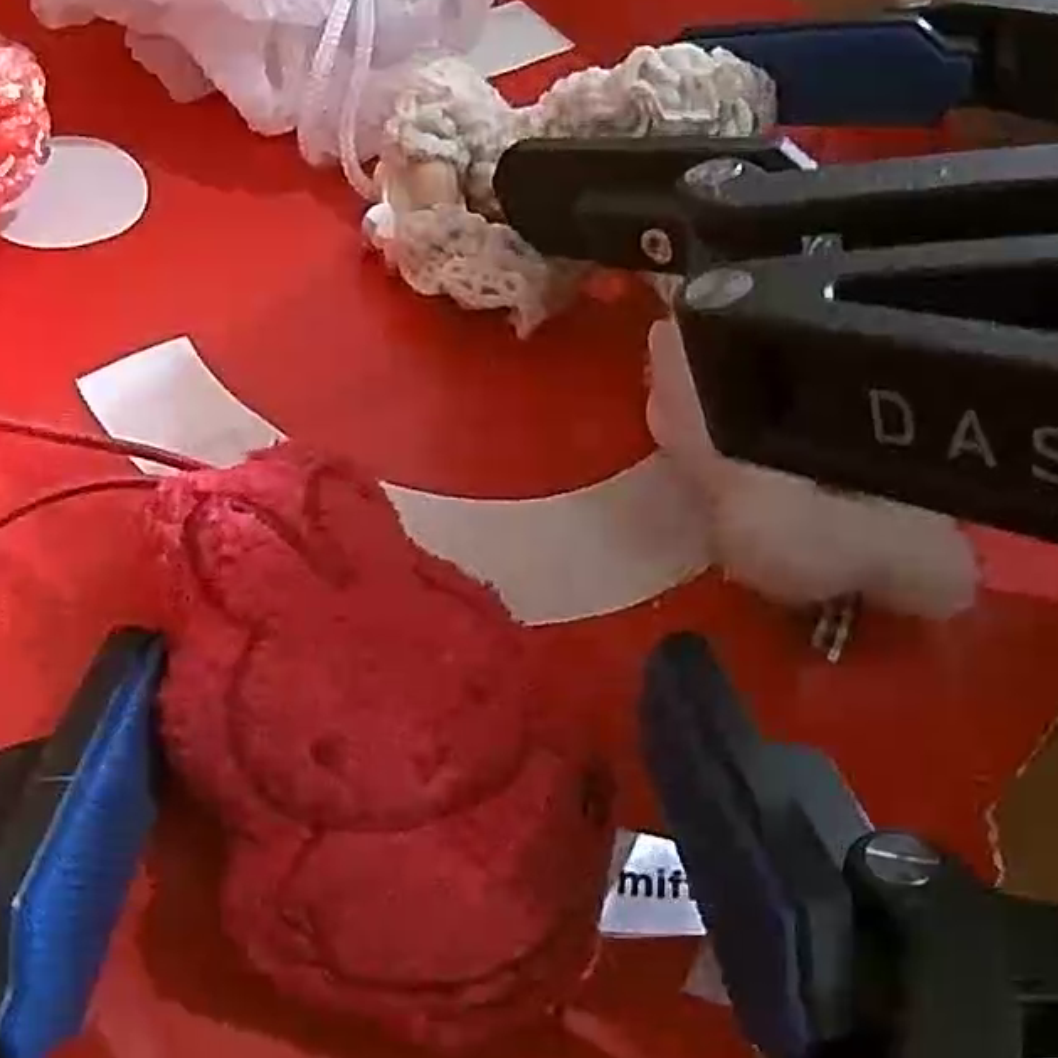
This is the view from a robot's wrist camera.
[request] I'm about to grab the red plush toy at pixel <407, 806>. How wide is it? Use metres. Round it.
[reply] Approximately 0.04m
